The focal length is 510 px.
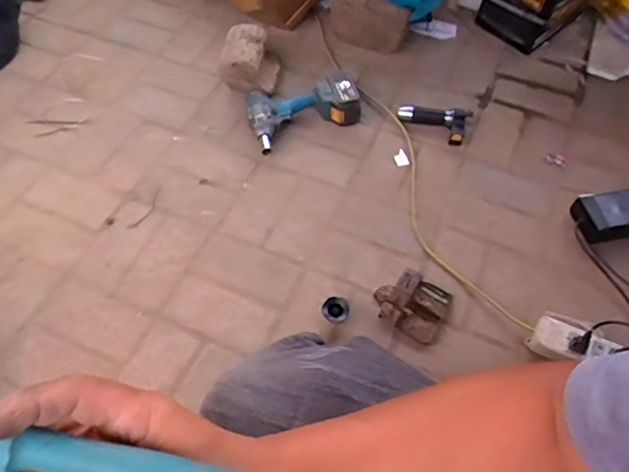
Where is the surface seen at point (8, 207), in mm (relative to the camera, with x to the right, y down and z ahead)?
(-594, -55, 996)

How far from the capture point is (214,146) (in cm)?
108.6

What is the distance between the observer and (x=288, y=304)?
901mm

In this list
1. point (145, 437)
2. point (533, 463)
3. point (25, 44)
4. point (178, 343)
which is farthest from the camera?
point (25, 44)

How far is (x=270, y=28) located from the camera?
120.5cm

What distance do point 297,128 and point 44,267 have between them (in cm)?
55.5

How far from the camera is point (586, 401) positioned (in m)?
0.320

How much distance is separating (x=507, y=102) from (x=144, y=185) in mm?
810

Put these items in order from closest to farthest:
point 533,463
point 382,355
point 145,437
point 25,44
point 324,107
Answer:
point 145,437, point 533,463, point 382,355, point 324,107, point 25,44

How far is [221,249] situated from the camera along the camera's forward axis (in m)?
0.962

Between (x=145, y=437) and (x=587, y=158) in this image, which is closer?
(x=145, y=437)

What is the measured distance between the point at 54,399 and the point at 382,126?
0.960 metres

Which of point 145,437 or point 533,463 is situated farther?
point 533,463

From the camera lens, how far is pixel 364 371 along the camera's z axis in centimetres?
51.2

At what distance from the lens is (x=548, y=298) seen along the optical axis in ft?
3.095

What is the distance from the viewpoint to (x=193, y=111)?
114.1cm

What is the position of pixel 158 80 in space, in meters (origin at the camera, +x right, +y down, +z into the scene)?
(-0.348, -0.347, 1.146)

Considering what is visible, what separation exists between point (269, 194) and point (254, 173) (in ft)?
0.182

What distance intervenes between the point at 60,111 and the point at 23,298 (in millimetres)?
448

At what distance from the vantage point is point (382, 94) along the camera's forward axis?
1.289m

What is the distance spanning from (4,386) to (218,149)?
0.582m

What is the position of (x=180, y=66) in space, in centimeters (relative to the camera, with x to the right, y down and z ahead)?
(-30.4, -38.3, 116.3)
